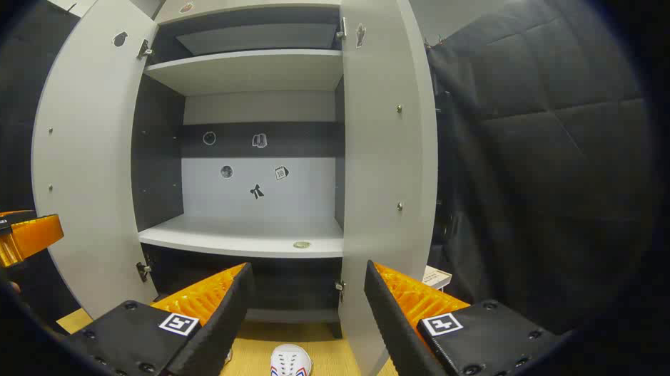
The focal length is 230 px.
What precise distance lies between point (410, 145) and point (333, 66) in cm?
42.4

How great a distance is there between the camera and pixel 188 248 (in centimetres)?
37.4

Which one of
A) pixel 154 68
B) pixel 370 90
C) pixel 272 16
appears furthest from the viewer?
pixel 272 16

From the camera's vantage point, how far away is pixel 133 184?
353mm

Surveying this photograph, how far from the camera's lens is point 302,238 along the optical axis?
1.588 feet

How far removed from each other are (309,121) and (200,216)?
1.565 feet

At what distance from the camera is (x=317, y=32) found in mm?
504

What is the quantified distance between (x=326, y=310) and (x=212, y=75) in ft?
2.36

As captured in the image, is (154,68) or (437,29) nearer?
(154,68)

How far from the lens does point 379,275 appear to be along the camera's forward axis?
13.2 centimetres

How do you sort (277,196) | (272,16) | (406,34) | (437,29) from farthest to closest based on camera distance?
(437,29) > (277,196) > (272,16) > (406,34)

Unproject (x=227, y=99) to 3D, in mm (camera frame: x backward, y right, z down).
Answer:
(-603, -334, -316)

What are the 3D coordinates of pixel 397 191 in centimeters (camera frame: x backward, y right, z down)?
(-18.7, 5.3, 0.4)

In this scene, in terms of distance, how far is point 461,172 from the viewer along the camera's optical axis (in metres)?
0.93

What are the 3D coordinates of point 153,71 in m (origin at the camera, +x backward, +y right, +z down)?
(-0.331, -0.422, -0.305)

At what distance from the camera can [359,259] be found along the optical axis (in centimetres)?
30.0

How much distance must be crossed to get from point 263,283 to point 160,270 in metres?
0.29

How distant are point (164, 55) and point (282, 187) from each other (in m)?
0.58

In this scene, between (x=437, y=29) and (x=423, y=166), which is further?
(x=437, y=29)

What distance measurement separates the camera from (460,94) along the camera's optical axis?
832 millimetres

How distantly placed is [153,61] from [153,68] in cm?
5.0

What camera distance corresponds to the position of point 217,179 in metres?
0.63
